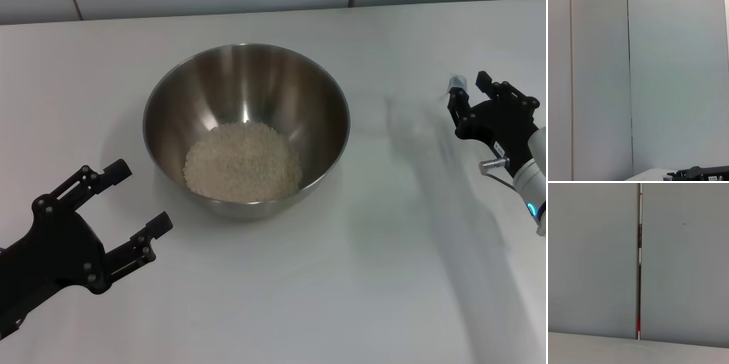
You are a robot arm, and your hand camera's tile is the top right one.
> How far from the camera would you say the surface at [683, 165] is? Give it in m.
It's roughly 0.860 m from the lens.
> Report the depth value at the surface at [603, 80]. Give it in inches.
30.3 in.
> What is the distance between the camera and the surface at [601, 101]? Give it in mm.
Around 750 mm.
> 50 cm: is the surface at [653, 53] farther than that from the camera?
Yes.
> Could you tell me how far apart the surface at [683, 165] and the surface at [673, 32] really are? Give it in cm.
I get 51.2 cm.
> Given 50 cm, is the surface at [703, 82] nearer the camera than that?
No.
